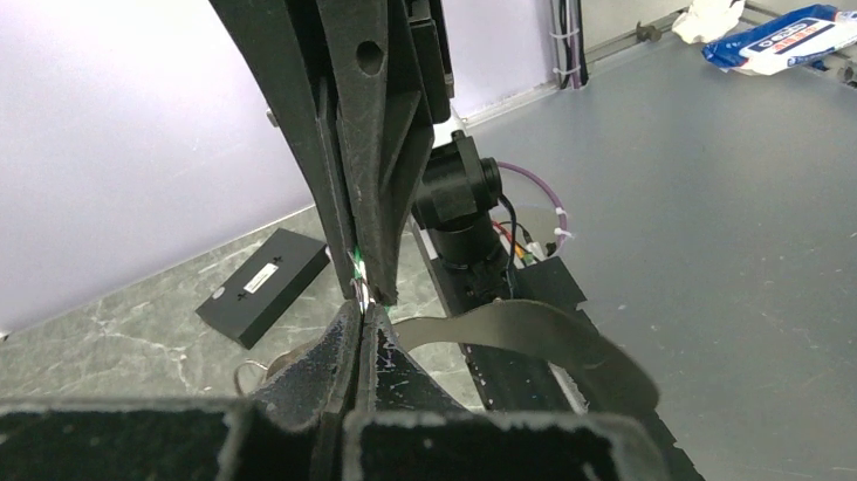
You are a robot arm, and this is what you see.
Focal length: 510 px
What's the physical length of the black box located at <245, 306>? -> around 160 millimetres
